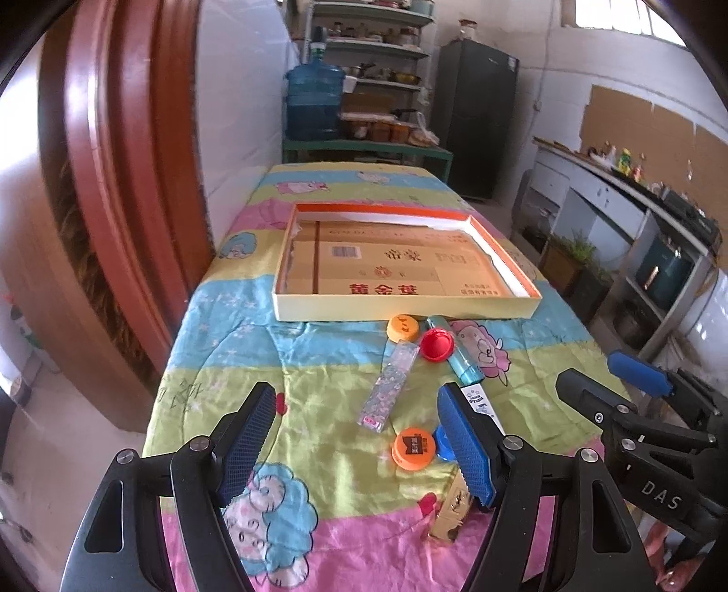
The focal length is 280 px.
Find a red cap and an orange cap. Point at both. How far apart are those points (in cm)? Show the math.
Red cap: pixel (438, 344), depth ≈ 24.7 cm
Orange cap: pixel (413, 449), depth ≈ 17.0 cm
Difference in the image plane ≈ 7.2 cm
Depth difference = 24.7 - 17.0 = 7.7 cm
Total distance = √(difference in the image plane² + depth difference²) = √(7.2² + 7.7²) = 10.5 cm
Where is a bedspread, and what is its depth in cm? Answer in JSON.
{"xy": [327, 512], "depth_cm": 14.4}
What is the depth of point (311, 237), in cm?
37.4
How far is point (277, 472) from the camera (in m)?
0.160
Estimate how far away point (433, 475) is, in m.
0.166
